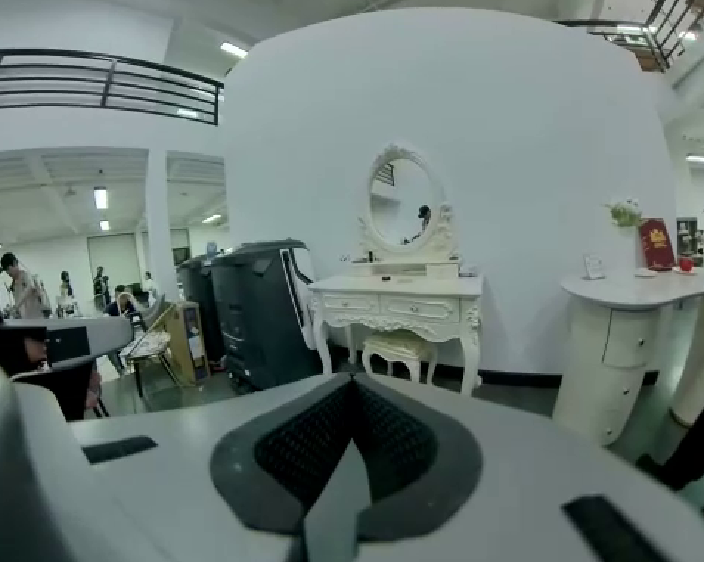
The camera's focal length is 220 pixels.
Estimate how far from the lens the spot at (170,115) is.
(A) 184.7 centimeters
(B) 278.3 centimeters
A

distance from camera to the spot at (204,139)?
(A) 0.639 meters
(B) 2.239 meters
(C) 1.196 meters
B

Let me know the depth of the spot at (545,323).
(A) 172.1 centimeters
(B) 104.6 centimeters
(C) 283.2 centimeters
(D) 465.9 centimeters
B

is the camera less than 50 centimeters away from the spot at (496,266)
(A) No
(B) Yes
A

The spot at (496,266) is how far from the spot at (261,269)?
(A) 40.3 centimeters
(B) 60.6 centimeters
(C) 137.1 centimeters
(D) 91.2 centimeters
C

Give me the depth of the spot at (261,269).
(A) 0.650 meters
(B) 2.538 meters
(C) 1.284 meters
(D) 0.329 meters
C

